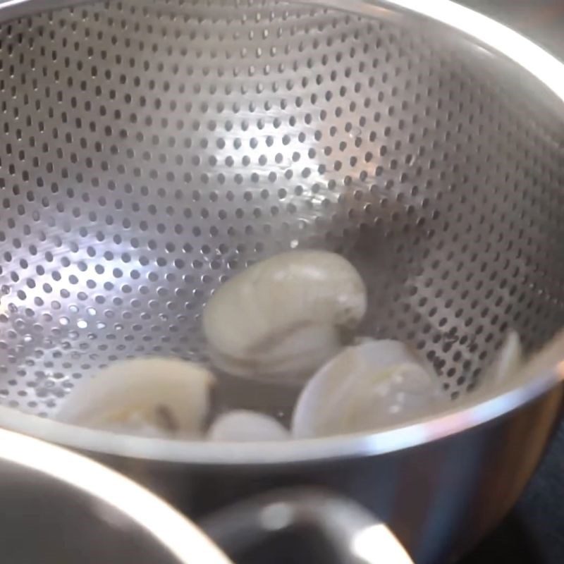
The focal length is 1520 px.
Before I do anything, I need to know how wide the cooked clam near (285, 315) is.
5.0cm.
